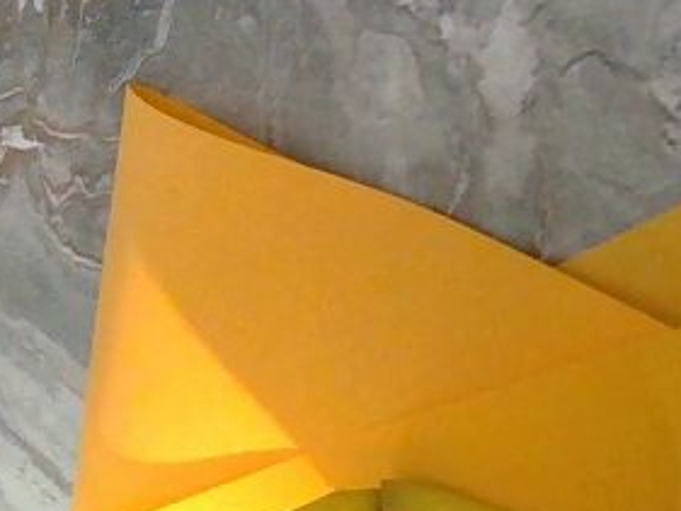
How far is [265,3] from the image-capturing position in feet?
0.330

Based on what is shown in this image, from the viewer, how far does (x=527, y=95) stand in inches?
3.17

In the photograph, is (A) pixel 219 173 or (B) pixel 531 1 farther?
(A) pixel 219 173

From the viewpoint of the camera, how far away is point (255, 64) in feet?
0.338

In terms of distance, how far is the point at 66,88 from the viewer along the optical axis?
5.08 inches

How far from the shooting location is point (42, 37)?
13.2 cm

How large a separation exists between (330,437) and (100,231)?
1.90 inches

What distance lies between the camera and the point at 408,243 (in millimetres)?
90

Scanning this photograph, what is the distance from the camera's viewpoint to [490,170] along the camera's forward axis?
0.084 meters

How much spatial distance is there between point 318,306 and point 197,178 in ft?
0.072

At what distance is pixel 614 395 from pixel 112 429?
2.74 inches

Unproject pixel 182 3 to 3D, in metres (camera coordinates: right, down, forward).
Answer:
(-0.018, -0.030, 0.110)

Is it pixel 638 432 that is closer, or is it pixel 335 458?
pixel 638 432

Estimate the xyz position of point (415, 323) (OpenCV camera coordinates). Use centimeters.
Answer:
(0.7, 0.6, 9.1)

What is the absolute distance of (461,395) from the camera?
88 millimetres

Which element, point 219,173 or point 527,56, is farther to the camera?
point 219,173

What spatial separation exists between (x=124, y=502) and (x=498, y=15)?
0.079 metres

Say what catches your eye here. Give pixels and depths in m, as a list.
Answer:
- plane (374, 357): 0.094 m
